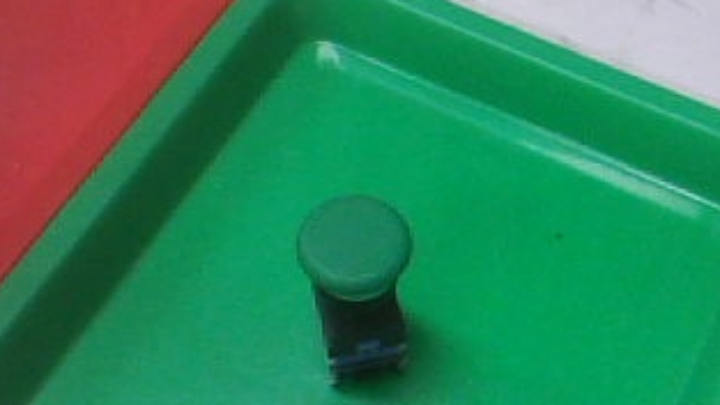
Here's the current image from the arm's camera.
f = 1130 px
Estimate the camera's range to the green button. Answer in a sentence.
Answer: It's 369 millimeters away.
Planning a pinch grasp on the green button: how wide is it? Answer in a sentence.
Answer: My estimate is 37 millimeters.
